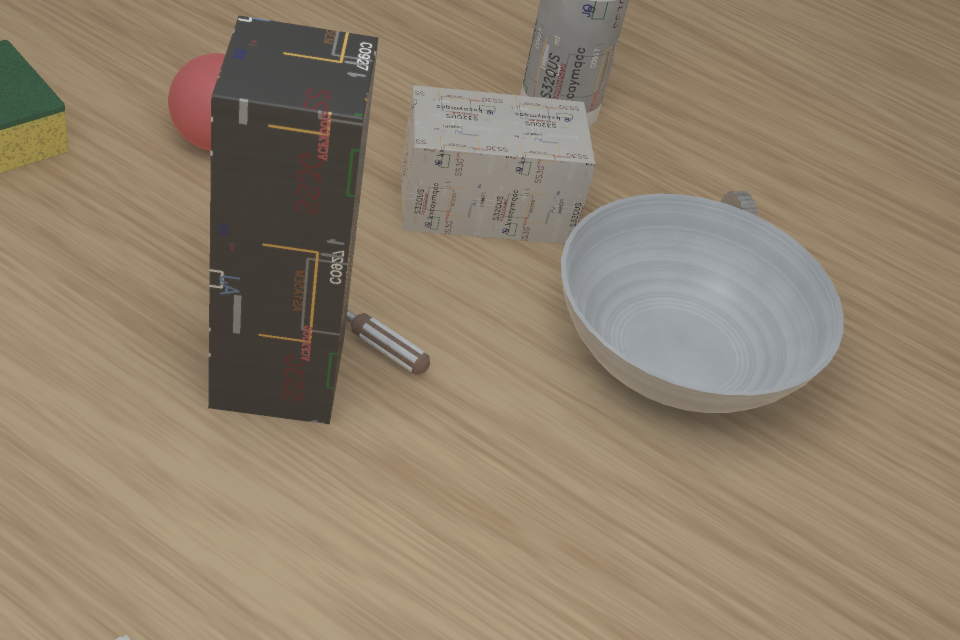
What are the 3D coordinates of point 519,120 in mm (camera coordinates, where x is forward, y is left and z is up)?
(866, -26, 133)

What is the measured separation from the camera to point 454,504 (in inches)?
28.50

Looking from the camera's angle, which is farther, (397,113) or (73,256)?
(397,113)

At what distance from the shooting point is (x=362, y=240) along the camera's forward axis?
2.843ft

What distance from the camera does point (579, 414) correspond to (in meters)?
0.79

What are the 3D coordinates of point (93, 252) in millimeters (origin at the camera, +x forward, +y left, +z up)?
(820, 244, 43)

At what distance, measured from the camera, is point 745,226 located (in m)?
0.86

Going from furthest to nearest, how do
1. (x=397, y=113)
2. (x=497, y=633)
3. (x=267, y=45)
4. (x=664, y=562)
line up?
(x=397, y=113) > (x=664, y=562) > (x=497, y=633) > (x=267, y=45)

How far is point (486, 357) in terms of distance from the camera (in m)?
0.81

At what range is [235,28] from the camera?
2.076 ft

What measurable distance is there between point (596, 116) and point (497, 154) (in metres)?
0.19

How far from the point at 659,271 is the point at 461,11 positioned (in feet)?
1.12

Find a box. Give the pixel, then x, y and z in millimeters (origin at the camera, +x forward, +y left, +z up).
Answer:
[284,214], at (640, 96, 52)

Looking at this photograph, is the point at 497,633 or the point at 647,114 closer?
the point at 497,633

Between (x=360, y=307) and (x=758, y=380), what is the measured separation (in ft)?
0.83

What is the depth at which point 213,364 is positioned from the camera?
718mm

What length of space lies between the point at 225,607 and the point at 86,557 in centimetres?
7.7

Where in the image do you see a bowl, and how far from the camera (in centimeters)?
[699,302], 86.5 centimeters

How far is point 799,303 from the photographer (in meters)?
0.83
